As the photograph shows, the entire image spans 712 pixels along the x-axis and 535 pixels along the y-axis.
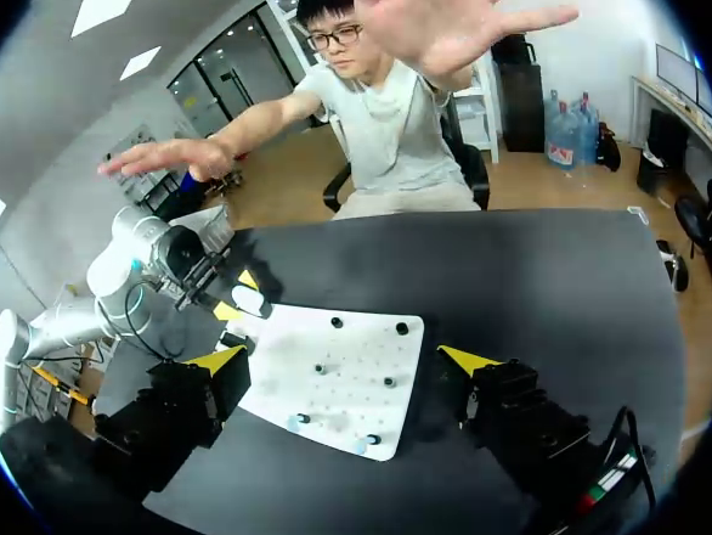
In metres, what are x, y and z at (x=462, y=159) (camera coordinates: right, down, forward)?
(0.407, -0.408, 0.861)

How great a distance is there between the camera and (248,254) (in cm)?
49.9

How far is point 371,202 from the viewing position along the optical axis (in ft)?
2.70

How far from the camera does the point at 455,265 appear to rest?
0.31 metres

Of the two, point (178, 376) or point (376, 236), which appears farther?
point (376, 236)

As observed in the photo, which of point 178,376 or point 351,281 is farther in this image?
point 351,281

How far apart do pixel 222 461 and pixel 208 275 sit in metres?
0.28

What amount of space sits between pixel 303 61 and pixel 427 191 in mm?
1466

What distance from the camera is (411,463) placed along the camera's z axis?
0.18 m

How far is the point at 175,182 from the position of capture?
130.57 inches

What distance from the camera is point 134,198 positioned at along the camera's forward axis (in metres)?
2.63

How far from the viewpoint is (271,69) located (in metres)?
2.94

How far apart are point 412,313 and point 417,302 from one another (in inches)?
0.62

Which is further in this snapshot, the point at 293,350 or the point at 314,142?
the point at 314,142

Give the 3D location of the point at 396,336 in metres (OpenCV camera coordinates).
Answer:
(0.045, 0.075, 0.274)

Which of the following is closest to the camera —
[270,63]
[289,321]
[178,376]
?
[178,376]

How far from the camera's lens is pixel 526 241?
0.29 m

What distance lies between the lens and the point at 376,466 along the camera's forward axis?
0.631 feet

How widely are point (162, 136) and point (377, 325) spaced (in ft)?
16.57

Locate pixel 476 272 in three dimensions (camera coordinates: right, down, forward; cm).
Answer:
(14.9, 0.7, 29.3)

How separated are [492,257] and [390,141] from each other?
1.681 feet

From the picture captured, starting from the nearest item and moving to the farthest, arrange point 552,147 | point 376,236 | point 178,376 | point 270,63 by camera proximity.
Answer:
point 178,376, point 376,236, point 552,147, point 270,63

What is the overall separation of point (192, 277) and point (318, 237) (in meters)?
0.23
